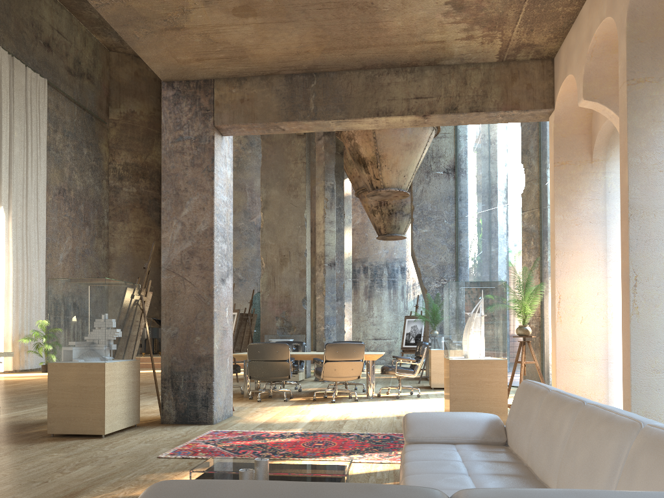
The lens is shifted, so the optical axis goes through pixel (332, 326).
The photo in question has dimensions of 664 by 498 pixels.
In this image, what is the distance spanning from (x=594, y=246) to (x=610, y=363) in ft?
68.6

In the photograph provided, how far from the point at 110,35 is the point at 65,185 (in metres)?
6.00

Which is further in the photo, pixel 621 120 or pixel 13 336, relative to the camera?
pixel 13 336

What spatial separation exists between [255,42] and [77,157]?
1570cm

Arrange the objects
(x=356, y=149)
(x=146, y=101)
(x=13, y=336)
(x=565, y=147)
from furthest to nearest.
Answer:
(x=146, y=101)
(x=13, y=336)
(x=356, y=149)
(x=565, y=147)

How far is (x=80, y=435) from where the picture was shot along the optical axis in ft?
18.5

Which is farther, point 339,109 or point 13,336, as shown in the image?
point 13,336

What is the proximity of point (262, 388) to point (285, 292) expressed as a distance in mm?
3200

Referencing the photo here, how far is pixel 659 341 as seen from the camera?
398 cm

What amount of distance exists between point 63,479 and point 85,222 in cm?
1751

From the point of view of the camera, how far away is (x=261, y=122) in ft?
20.6

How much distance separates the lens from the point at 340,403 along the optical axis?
325 inches

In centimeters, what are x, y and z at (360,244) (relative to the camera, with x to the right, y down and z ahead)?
(99, -282, 1962)

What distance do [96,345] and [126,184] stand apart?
28.6ft

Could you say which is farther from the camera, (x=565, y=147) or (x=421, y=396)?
(x=421, y=396)

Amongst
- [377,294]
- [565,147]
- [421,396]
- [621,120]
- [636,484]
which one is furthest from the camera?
[377,294]

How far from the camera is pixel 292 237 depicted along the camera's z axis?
1331 centimetres

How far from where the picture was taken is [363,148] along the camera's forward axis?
1041cm

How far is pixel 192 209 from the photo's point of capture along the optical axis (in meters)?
6.37

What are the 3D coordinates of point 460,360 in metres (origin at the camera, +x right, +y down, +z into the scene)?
(1.35, 0.37, 5.98)

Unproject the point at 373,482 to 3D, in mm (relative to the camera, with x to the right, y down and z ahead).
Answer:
(278, 1038, 3790)

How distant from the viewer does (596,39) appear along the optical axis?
15.6 feet

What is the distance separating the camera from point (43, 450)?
486cm
